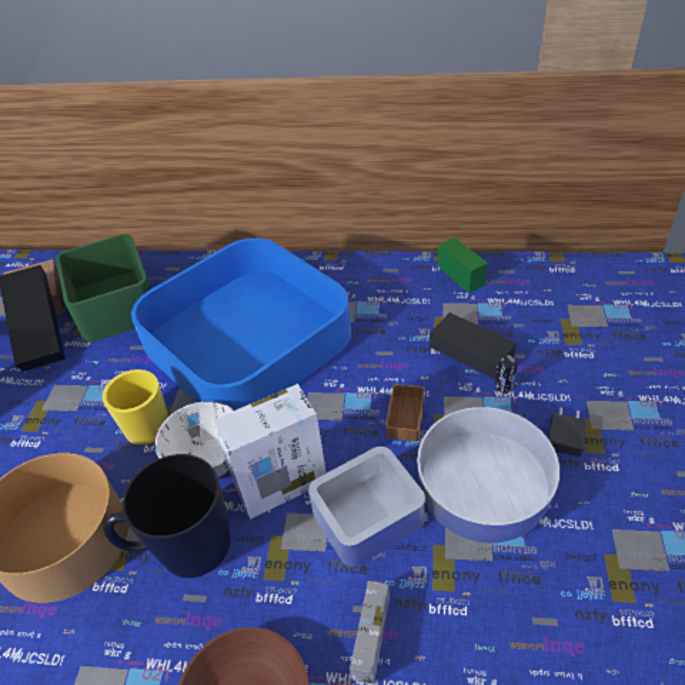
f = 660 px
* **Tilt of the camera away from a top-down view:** 44 degrees
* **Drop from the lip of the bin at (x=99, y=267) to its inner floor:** 6.5 centimeters
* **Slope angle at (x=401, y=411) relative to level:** 0 degrees
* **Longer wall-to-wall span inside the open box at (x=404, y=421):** 6.2 centimeters
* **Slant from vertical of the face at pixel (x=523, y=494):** 90 degrees
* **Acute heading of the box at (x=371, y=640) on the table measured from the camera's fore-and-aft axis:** 17 degrees
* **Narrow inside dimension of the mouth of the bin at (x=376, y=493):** 6.8 centimeters
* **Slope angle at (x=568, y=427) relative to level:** 0 degrees
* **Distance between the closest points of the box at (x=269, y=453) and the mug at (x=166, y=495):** 1.6 centimeters
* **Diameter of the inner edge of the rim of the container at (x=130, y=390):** 5.5 centimeters
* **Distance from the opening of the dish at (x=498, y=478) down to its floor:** 3.9 centimeters
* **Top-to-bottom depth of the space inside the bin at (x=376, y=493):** 3.6 centimeters
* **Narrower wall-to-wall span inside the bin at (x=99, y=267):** 10.0 centimeters
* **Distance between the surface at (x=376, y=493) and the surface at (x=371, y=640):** 16.2 centimeters
